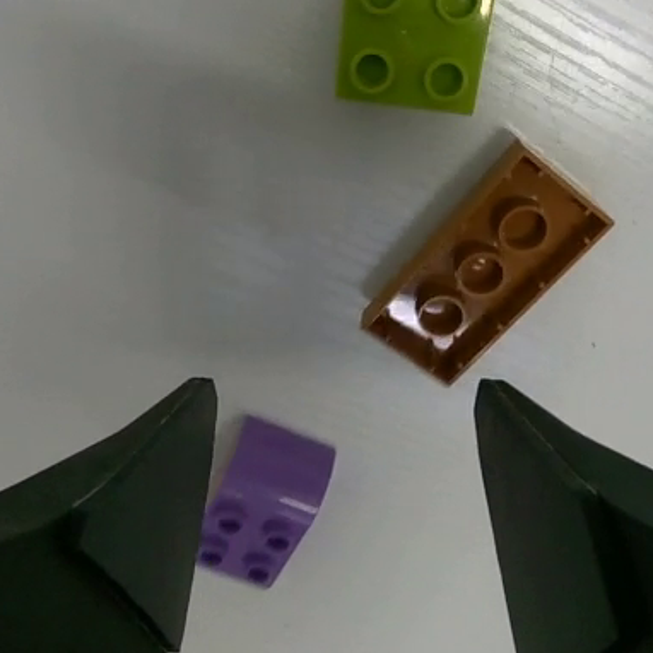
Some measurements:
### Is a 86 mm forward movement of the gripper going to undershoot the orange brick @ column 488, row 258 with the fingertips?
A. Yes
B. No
B.

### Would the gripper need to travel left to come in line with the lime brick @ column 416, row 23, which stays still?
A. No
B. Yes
A.

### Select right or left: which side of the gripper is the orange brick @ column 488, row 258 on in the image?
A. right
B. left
A.

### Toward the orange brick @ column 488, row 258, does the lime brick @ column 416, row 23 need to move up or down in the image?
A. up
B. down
B.

